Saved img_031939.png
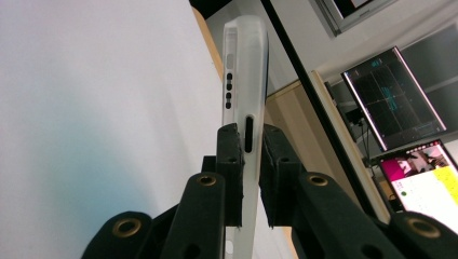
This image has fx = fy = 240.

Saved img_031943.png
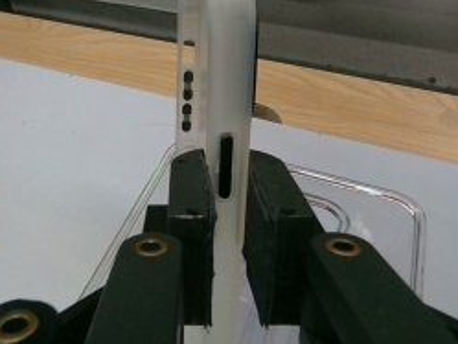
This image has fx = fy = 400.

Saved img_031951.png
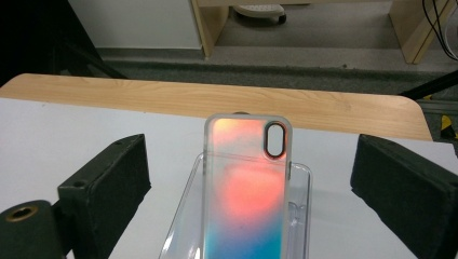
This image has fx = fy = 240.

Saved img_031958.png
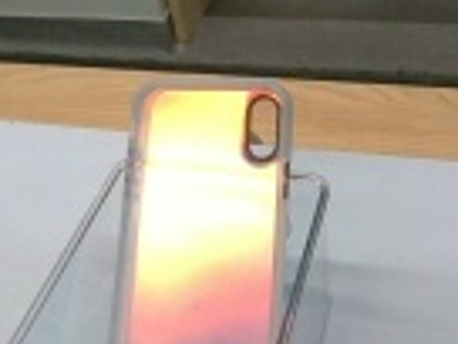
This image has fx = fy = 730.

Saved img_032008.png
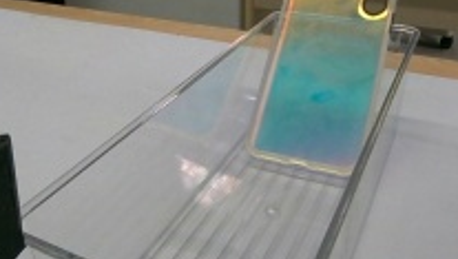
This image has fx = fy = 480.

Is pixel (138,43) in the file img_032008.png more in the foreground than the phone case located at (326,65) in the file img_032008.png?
no
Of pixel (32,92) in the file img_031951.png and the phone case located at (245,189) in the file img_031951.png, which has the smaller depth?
the phone case located at (245,189) in the file img_031951.png
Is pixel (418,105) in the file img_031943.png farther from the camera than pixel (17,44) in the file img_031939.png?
yes
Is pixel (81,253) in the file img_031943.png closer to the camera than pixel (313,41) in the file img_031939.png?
yes
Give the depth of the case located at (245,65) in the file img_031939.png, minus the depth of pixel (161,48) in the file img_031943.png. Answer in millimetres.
-289 mm
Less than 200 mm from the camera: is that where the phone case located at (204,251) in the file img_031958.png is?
no
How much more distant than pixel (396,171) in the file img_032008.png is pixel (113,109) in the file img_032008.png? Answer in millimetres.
around 71 mm
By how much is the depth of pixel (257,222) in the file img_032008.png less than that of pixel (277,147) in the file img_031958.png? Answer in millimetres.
58 mm
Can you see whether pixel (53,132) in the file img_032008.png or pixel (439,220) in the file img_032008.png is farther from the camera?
pixel (53,132) in the file img_032008.png
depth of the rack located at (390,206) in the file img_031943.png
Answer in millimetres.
around 238 mm
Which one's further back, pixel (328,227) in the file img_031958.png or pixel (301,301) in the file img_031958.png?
pixel (328,227) in the file img_031958.png
